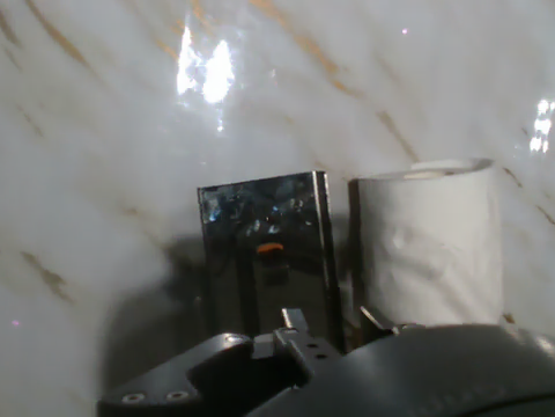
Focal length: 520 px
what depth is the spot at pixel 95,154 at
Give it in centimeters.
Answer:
It's 39.4 cm away.
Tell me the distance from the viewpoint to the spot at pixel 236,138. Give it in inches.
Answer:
The spot at pixel 236,138 sits about 16.0 in away.
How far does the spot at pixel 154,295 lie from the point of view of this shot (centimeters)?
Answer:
I'd estimate 41.2 cm.
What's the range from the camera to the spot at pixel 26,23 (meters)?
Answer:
Estimated at 0.378 m.
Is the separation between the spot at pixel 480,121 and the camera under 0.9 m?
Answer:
Yes
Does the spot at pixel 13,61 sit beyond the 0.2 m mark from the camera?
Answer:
Yes
